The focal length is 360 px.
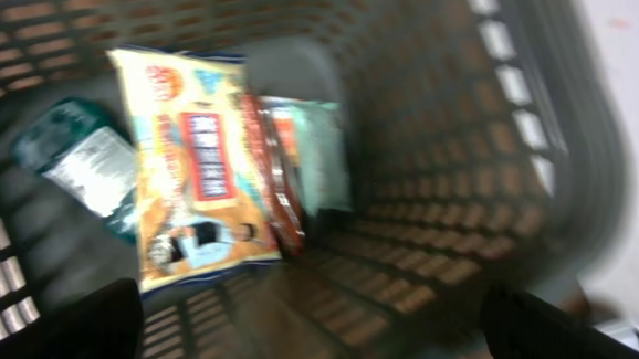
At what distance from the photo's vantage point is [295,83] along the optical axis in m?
0.420

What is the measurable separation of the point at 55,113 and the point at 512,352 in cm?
36.8

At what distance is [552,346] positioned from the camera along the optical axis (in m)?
0.069

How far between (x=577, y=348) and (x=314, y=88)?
0.394m

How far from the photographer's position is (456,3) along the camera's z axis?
0.272m

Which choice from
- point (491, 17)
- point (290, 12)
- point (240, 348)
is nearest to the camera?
point (240, 348)

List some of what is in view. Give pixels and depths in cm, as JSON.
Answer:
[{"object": "dark red packet", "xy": [283, 199], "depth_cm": 35.9}, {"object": "yellow-and-orange snack packet", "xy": [198, 167], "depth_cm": 31.9}, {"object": "pale green packet", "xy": [323, 155], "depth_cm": 39.2}, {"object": "teal packet", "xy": [69, 155], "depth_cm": 30.5}]

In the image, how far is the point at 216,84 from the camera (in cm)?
35.5

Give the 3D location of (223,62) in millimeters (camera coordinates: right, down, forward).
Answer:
(-101, -124, 374)

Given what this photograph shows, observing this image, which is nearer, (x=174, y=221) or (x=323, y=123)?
(x=174, y=221)

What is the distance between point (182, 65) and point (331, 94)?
0.570 ft

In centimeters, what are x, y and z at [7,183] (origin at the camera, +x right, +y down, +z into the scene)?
(-27.2, 0.4, 30.1)

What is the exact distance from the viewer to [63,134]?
0.305 m

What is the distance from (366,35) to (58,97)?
30.2cm

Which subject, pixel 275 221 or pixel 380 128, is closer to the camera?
pixel 275 221

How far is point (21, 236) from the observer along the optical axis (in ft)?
0.990

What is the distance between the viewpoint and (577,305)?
59.7cm

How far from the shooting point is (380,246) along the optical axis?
1.031ft
